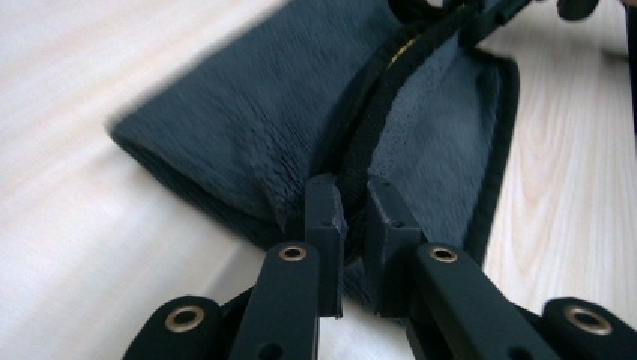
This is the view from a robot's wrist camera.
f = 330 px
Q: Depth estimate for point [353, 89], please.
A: 184 mm.
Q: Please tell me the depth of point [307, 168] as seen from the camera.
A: 144 mm.
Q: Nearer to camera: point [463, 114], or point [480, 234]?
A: Point [480, 234].
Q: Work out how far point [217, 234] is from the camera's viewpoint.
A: 134 mm.
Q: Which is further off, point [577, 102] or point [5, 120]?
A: Point [577, 102].
